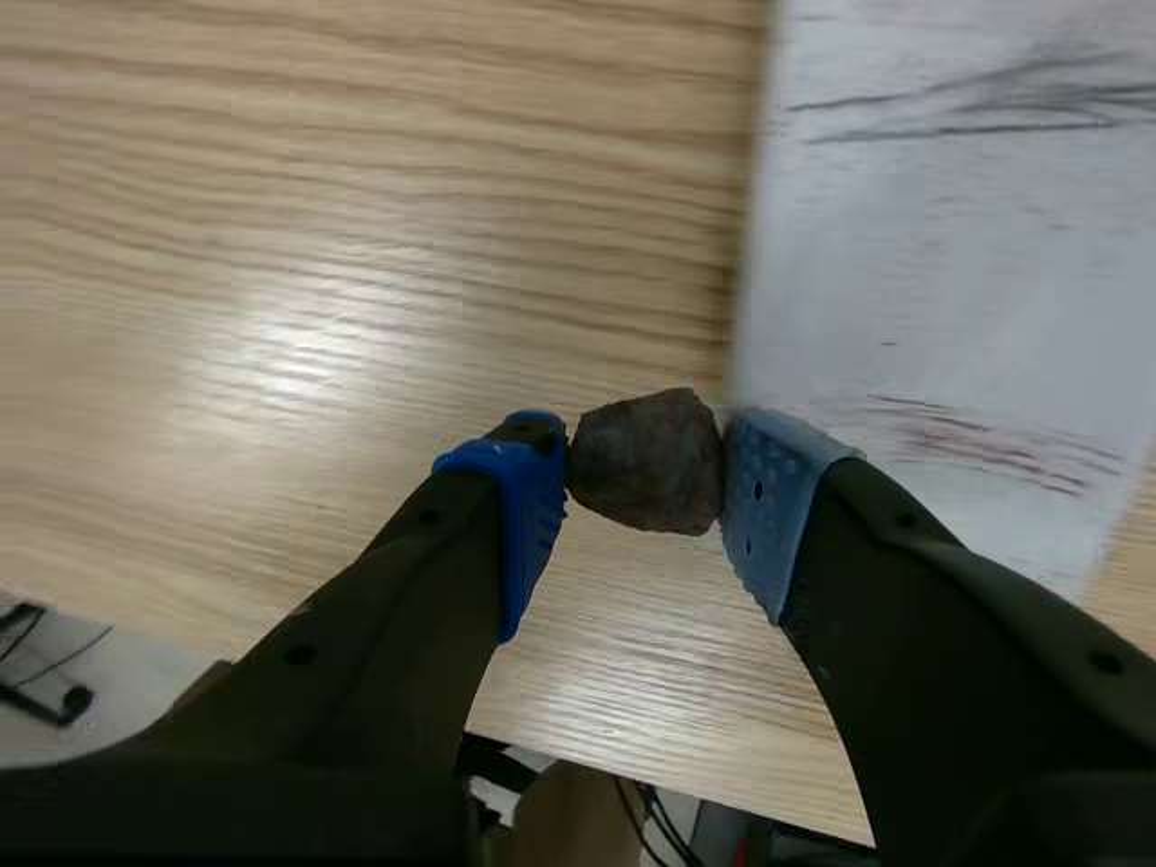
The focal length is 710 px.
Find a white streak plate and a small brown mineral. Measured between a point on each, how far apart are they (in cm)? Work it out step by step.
White streak plate: at (960, 273), depth ≈ 9.4 cm
Small brown mineral: at (645, 454), depth ≈ 12.8 cm
Difference in the image plane ≈ 4.6 cm
Depth difference = 12.8 - 9.4 = 3.4 cm
Distance = √(difference in the image plane² + depth difference²) = √(4.6² + 3.4²) = 5.7 cm
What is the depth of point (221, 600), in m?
0.206
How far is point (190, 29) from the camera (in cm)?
12.1
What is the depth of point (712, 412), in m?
0.134
